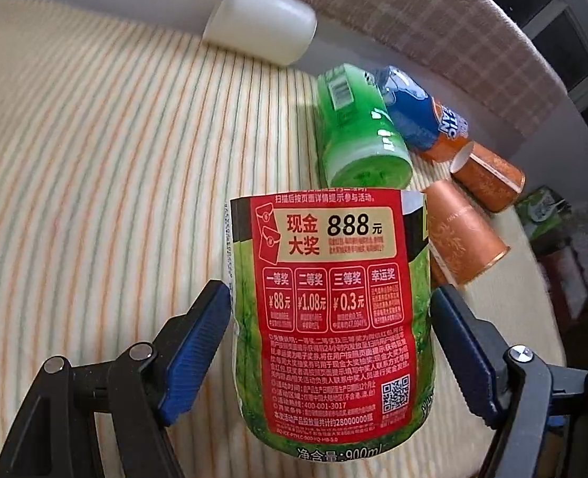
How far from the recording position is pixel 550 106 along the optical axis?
0.397 m

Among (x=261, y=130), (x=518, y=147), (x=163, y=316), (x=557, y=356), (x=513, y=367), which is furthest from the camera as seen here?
(x=518, y=147)

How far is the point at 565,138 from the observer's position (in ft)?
1.601

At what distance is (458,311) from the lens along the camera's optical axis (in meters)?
0.091

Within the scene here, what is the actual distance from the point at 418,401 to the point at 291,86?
0.947ft

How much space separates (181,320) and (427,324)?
3.09 inches

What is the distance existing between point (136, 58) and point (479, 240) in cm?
31.4

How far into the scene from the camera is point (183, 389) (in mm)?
79

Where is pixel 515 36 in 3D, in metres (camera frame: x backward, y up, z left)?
(-0.290, 0.260, -0.287)

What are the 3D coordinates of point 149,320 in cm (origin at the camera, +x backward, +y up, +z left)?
(-15.2, -4.3, 7.5)

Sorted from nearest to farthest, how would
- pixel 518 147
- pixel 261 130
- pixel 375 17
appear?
pixel 261 130
pixel 375 17
pixel 518 147

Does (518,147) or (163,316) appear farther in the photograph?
(518,147)

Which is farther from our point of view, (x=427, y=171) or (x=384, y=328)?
(x=427, y=171)

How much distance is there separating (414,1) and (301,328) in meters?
0.352

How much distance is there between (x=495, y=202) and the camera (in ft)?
1.162

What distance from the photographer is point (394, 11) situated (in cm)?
27.9

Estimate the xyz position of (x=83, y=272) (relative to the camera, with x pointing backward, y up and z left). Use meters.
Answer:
(-0.144, -0.020, 0.110)

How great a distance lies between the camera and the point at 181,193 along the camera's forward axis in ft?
0.631

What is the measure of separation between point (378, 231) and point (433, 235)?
0.580 ft

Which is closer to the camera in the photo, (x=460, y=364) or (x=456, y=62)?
(x=460, y=364)

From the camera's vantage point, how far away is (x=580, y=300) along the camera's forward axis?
65.2 centimetres

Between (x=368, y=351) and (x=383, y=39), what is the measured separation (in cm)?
35.4

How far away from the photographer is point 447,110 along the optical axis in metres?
0.313
